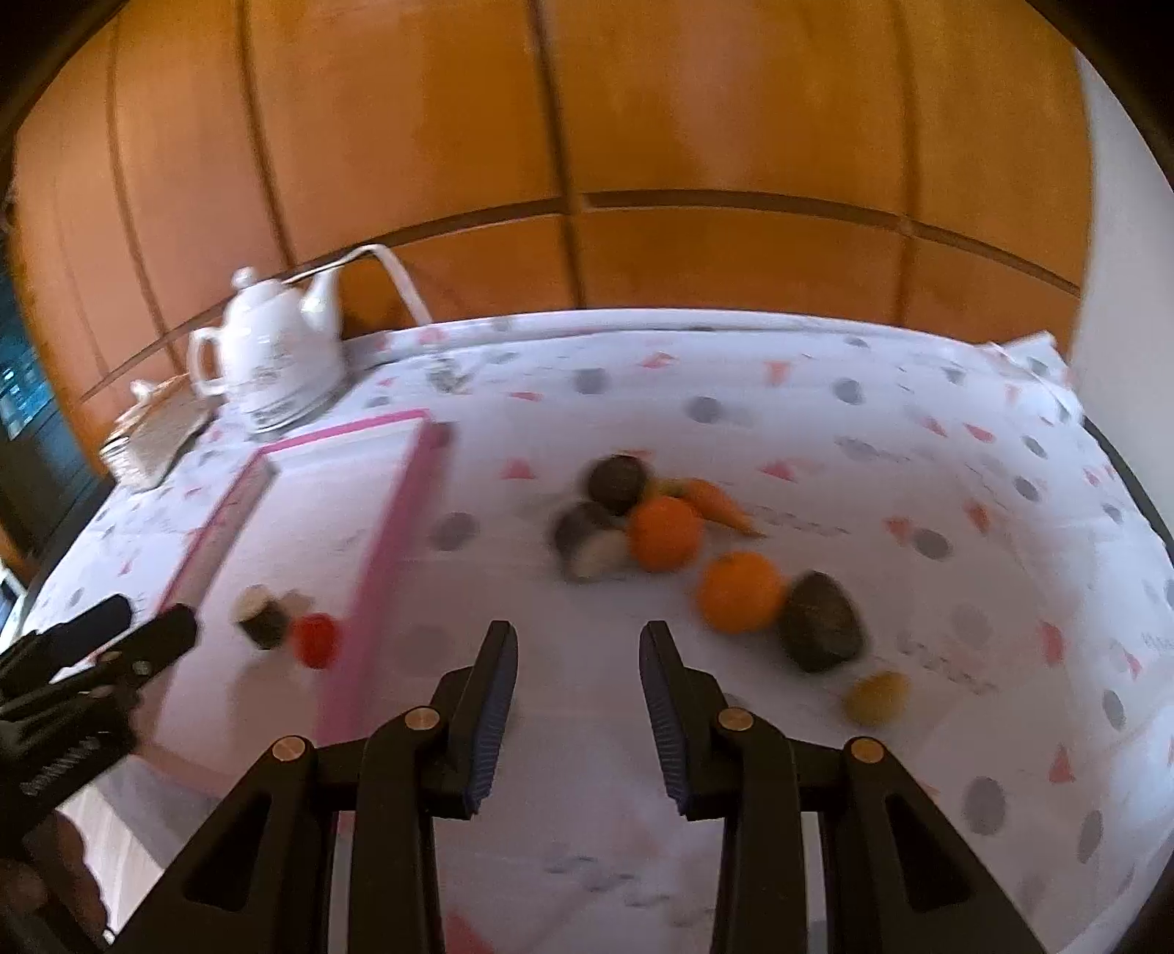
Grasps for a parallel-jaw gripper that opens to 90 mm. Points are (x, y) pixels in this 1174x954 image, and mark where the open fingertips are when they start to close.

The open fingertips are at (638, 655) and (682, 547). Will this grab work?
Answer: No

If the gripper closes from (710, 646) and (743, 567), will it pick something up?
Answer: Yes

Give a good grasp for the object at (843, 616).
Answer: [[745, 666], [886, 635]]

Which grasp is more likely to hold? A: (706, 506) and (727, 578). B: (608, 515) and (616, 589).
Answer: B

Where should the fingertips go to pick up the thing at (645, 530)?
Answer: [[622, 520], [630, 584]]

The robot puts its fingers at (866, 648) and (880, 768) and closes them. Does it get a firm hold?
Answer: No

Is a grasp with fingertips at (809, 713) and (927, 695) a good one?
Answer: Yes

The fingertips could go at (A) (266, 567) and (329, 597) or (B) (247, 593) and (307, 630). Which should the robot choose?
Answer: B

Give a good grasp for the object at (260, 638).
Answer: [[239, 652], [291, 594]]

